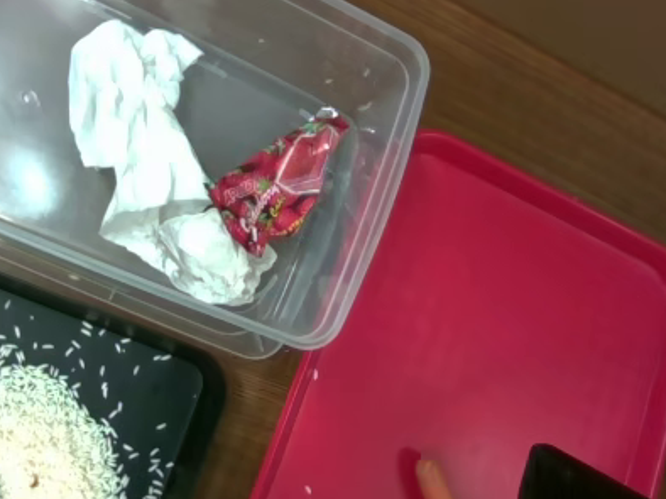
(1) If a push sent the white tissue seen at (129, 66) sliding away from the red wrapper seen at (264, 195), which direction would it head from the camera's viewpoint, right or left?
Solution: left
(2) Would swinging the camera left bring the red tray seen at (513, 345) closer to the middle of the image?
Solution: no
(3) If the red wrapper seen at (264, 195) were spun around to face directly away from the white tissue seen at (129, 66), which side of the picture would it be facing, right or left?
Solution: right
